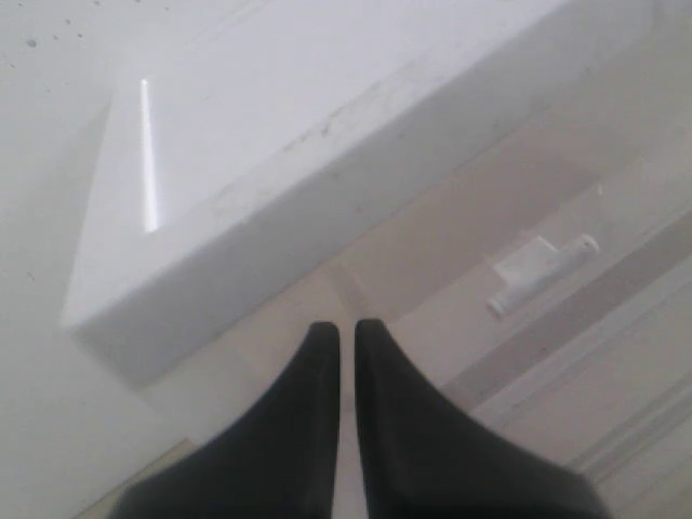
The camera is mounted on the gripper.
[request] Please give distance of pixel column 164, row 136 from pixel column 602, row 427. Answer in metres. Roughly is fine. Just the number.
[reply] 0.20
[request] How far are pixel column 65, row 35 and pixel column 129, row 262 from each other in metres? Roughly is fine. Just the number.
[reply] 0.23
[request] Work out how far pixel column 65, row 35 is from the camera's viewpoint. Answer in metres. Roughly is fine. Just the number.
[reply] 0.28
